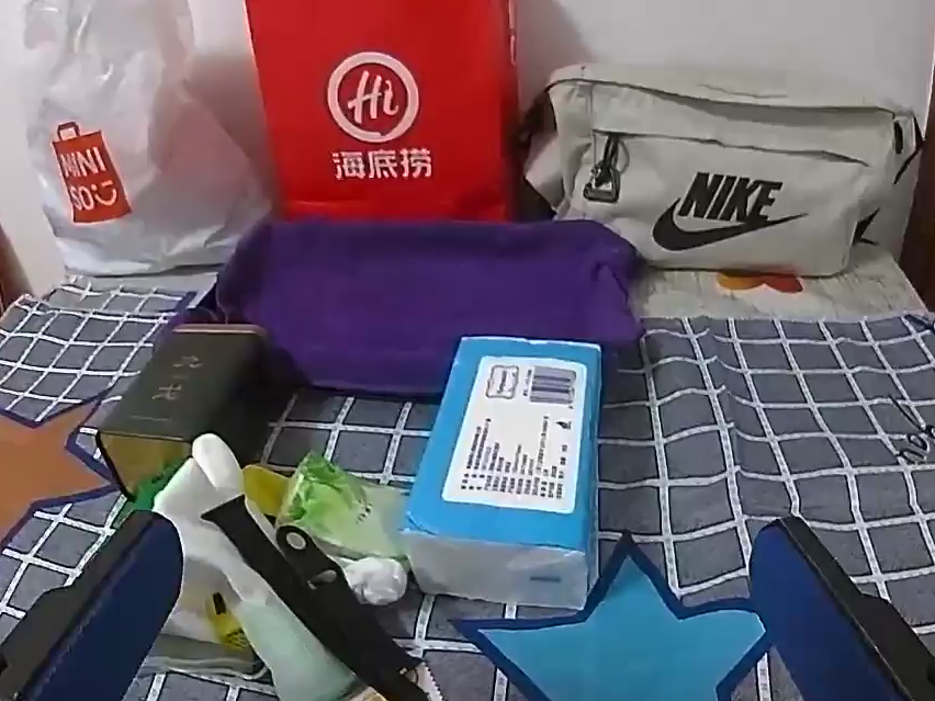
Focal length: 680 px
(1) If a text caption were centered exactly between the blue tissue pack at (505, 497) and the grey Nike pouch at (742, 170), on which side of the caption would the blue tissue pack at (505, 497) be: right or left?
Solution: left
(2) From the camera's view, which side of the grey Nike pouch at (742, 170) should you push, left or right, to slide it away from the blue tissue pack at (505, 497)?
Solution: left
(3) Of the two upright gridlines in a rule-of-thirds overlay, which one, right or left, is more distant from the white Miniso plastic bag at (145, 184)?
Solution: right
(4) If the robot must push one through a tight opening, which is the safer choice, the white Miniso plastic bag at (145, 184) or the blue tissue pack at (505, 497)?
Solution: the blue tissue pack
